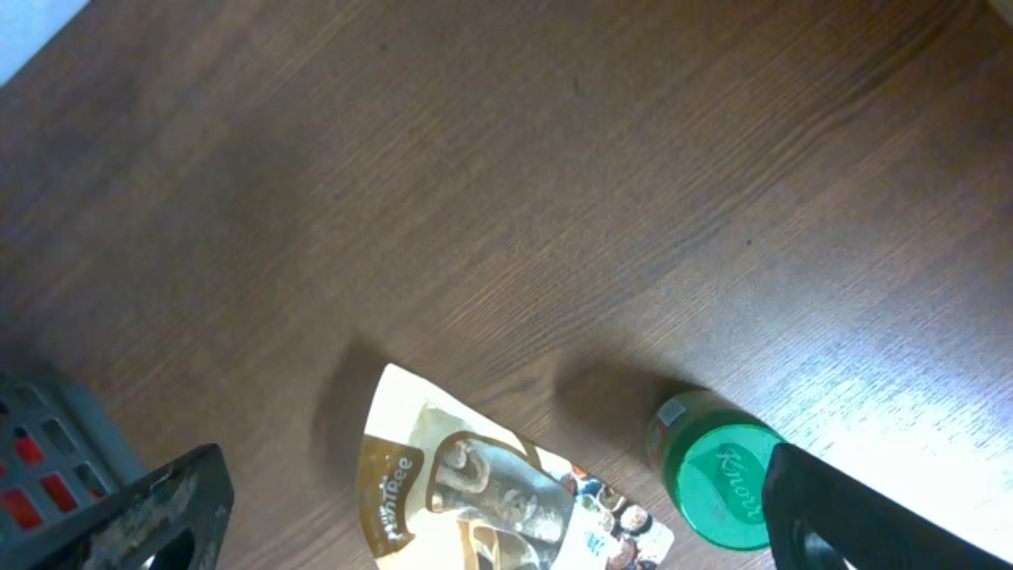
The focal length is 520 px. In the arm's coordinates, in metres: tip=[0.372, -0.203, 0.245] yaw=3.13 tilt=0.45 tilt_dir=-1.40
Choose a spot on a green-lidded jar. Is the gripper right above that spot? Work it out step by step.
Green-lidded jar: pixel (713, 444)
Where the gripper would land: (535, 339)
Gap right in the image ≈ 0.092 m
Gap up in the image ≈ -0.043 m
Image right, in the arm's axes = (cos(yaw), sin(yaw)) = (cos(3.13), sin(3.13)) = (-1.000, 0.012)
Image up, in the arm's axes = (-sin(yaw), cos(yaw)) = (-0.012, -1.000)
Move = gap right × image right + gap up × image up = 0.092 × (-1.000, 0.012) + (-0.043) × (-0.012, -1.000) = (-0.091, 0.044) m
Target = tip + move = (0.372, -0.203) + (-0.091, 0.044) = (0.281, -0.159) m
Distance to move = √((-0.091)² + 0.044²) = 0.101 m
Lined up (within 0.02 m)? 0.101 ≥ 0.02, so no
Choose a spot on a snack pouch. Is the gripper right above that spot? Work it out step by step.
Snack pouch: pixel (477, 504)
Where the gripper would land: (535, 339)
Gap right in the image ≈ -0.034 m
Gap up in the image ≈ -0.097 m
Image right, in the arm's axes = (cos(yaw), sin(yaw)) = (cos(3.13), sin(3.13)) = (-1.000, 0.012)
Image up, in the arm's axes = (-sin(yaw), cos(yaw)) = (-0.012, -1.000)
Move = gap right × image right + gap up × image up = -0.034 × (-1.000, 0.012) + (-0.097) × (-0.012, -1.000) = (0.035, 0.097) m
Target = tip + move = (0.372, -0.203) + (0.035, 0.097) = (0.407, -0.106) m
Distance to move = √(0.035² + 0.097²) = 0.103 m
Lined up (within 0.02 m)? 0.103 ≥ 0.02, so no
